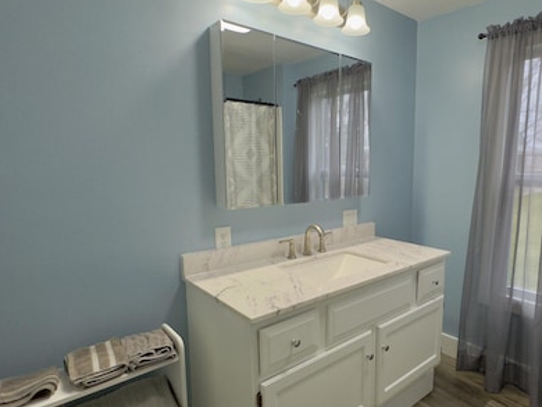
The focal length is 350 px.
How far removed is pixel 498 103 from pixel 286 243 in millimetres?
1512

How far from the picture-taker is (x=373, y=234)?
232 centimetres

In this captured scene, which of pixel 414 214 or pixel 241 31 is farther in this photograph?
pixel 414 214

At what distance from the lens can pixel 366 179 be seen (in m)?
2.18

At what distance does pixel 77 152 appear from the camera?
1427mm

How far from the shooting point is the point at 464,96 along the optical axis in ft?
7.09

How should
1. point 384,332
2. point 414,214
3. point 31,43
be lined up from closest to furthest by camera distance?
point 31,43, point 384,332, point 414,214

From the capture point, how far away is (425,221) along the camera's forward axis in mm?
2470

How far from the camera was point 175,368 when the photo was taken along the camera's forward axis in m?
1.45

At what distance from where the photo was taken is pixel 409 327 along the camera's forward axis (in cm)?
173

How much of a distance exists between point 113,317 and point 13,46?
1.02 m

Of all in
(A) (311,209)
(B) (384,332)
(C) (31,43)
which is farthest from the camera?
(A) (311,209)

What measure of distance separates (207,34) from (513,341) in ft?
7.94

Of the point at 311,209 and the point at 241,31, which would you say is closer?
the point at 241,31

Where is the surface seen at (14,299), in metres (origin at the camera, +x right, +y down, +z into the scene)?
(-0.85, 0.33, 1.36)

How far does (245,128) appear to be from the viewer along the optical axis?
1.69 metres

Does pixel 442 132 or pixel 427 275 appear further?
pixel 442 132

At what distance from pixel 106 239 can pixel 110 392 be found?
61 centimetres

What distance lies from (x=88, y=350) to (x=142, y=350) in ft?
0.68

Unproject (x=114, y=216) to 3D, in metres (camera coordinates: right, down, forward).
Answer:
(-0.59, 0.05, 1.51)

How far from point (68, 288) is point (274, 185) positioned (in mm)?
933

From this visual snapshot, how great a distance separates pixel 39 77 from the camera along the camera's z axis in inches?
53.4

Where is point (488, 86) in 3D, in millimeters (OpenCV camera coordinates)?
(1338, -715, 1955)
